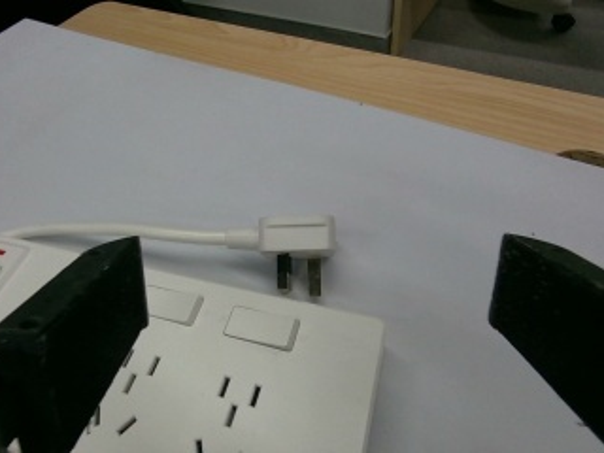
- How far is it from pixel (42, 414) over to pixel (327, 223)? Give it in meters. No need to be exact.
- 0.14 m.
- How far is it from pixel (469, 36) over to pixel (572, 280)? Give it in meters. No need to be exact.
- 1.61 m.
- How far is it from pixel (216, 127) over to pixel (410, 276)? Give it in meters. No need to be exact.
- 0.17 m.
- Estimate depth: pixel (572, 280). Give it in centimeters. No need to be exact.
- 8 cm.
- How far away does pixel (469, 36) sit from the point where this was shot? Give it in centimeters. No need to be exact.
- 144 cm.
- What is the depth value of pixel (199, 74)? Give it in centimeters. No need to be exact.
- 34 cm.
